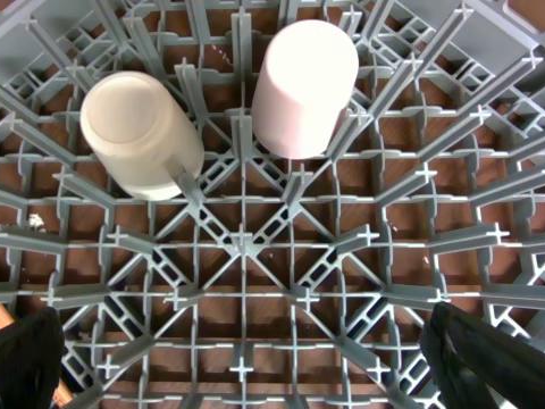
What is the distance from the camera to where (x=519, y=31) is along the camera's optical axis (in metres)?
0.296

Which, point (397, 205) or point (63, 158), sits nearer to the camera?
point (63, 158)

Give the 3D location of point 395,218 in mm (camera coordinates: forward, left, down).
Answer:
(319, -102, 12)

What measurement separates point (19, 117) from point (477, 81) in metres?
0.394

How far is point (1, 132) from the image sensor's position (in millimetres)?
305

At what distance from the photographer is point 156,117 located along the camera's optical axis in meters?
0.213

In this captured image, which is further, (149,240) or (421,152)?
(421,152)

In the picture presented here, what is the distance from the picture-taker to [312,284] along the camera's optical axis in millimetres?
291

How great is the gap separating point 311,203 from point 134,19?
7.51 inches

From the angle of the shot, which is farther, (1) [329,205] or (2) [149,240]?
(1) [329,205]

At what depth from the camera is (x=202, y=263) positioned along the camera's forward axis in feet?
0.972

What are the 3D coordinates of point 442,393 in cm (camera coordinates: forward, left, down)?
(9.4, -4.1, 4.6)

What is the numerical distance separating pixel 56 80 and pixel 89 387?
0.859 feet

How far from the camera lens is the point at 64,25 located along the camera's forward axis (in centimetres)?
31.5

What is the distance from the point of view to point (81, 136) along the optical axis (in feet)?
1.015

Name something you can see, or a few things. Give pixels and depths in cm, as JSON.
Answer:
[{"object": "pink cup", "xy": [303, 84], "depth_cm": 22.8}, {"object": "grey rack", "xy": [241, 243], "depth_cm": 28.6}, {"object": "white cup", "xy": [141, 135], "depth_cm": 21.1}]

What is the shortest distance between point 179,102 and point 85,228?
136 millimetres

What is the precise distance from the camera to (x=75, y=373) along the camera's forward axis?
266 millimetres
